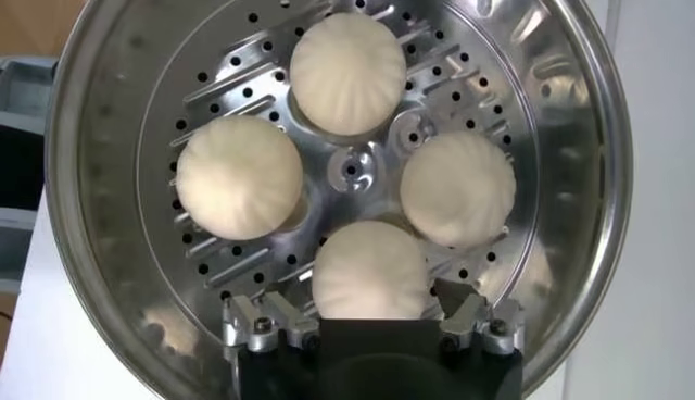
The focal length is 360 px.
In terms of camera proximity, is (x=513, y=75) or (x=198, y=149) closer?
(x=198, y=149)

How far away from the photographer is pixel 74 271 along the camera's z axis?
16.1 centimetres

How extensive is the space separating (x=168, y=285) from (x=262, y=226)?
77mm

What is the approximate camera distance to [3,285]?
80.7 centimetres

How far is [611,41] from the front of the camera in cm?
43.9

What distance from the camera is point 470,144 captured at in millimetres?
220

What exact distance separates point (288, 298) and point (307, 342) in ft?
0.339

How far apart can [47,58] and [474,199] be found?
1.139 meters

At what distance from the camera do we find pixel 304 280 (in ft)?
0.808

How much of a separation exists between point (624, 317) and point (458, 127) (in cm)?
33.7

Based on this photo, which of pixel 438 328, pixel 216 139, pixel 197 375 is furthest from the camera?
pixel 216 139

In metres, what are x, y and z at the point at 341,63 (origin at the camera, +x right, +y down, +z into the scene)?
(-0.006, -0.083, 0.213)

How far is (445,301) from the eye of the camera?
7.76 inches

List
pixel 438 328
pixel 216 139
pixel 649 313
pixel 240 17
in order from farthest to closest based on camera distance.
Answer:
pixel 649 313 → pixel 240 17 → pixel 216 139 → pixel 438 328

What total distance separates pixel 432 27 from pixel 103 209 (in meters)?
0.242

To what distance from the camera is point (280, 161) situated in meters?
0.210

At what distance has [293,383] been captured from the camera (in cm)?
12.5

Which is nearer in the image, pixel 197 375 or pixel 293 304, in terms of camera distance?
pixel 197 375

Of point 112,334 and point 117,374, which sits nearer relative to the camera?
point 112,334

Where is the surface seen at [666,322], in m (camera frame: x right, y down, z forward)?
(0.367, 0.140, 0.411)

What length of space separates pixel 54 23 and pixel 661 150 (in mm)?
1533

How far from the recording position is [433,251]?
25.2cm

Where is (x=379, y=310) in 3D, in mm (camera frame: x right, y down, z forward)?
(18, 71, 232)
